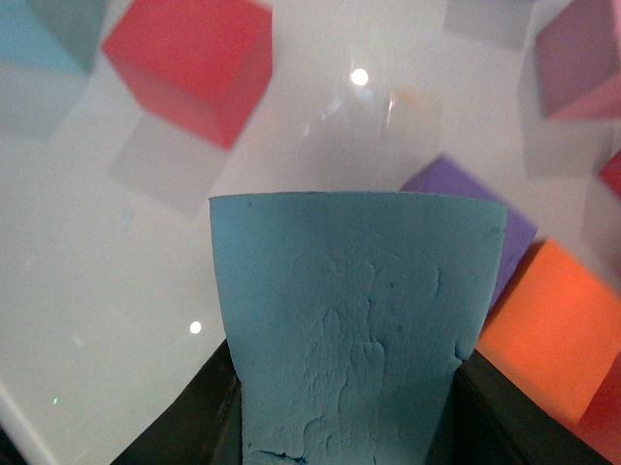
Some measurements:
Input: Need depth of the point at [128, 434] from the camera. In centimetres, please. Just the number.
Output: 21.0
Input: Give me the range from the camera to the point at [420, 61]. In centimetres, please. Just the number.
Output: 25.7
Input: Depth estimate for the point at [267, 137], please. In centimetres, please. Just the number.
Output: 24.0
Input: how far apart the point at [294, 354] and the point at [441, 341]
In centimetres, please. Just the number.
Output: 2.9
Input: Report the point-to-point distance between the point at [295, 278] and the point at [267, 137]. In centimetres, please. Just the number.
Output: 18.2
